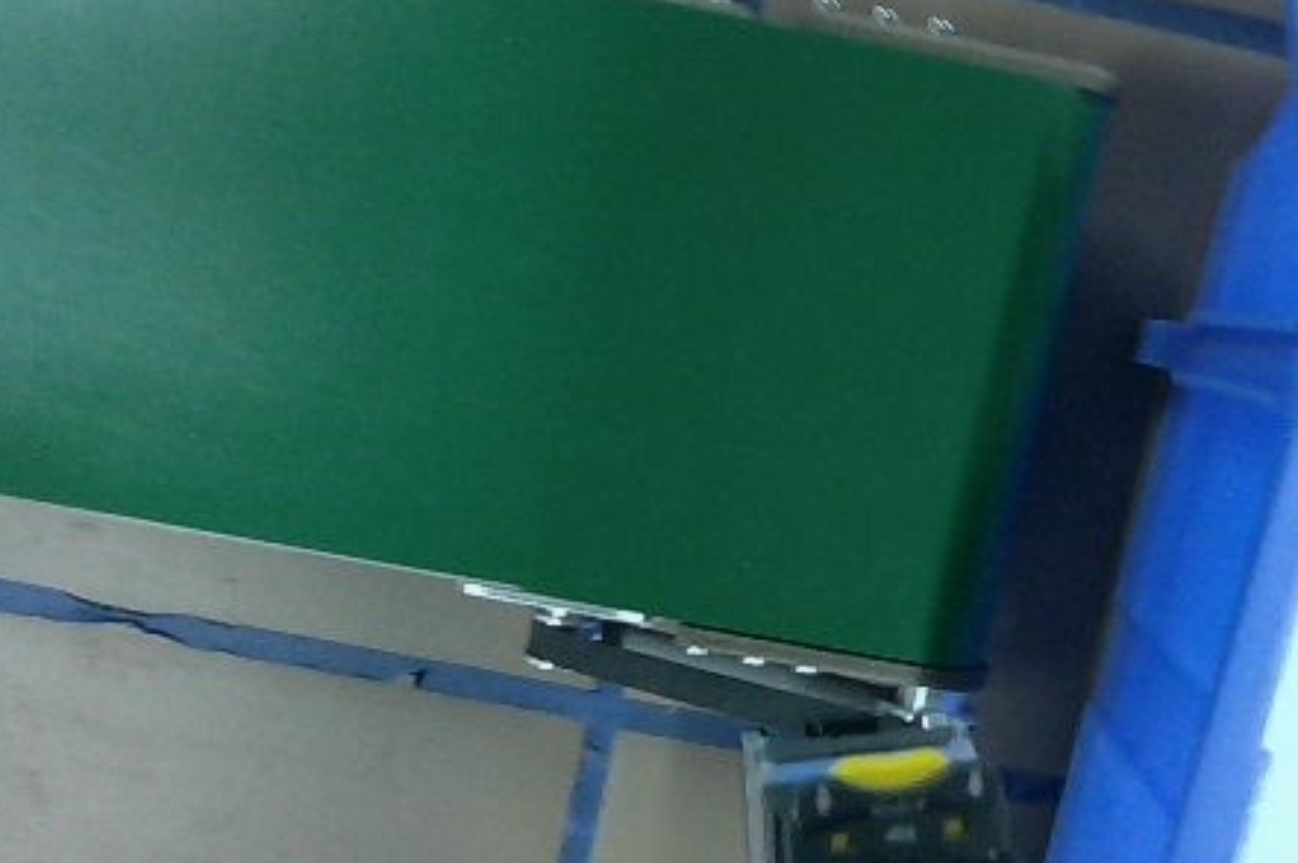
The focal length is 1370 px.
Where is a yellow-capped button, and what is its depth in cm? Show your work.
Location: (894, 770)
Endpoints: (832, 770), (947, 770)
Size in the image = 947 - 832 = 115 px
Physical size ≈ 1.5 cm
Depth = focal length * physical size / size in the image = 1370 * 1.5 / 115 = 17.9 cm
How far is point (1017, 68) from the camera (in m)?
0.332
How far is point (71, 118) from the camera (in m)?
0.324
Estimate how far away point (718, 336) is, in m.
0.337
